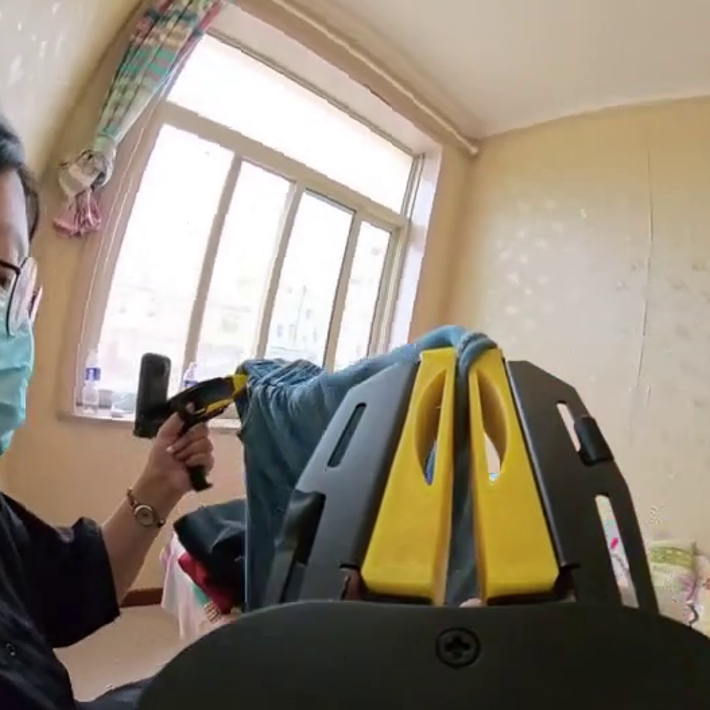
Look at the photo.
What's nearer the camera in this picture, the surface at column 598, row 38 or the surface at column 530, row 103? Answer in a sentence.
In the depth comparison of the surface at column 598, row 38 and the surface at column 530, row 103, the closer one is the surface at column 598, row 38.
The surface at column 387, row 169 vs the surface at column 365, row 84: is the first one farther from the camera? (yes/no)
yes
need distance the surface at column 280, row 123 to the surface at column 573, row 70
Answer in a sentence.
distance from the surface at column 280, row 123 to the surface at column 573, row 70 is roughly 7.1 feet
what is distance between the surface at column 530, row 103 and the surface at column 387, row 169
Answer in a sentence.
The 3D distance between the surface at column 530, row 103 and the surface at column 387, row 169 comes to 4.4 feet.
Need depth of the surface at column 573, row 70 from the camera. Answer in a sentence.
From the lens, the surface at column 573, row 70 is about 6.4 feet away.
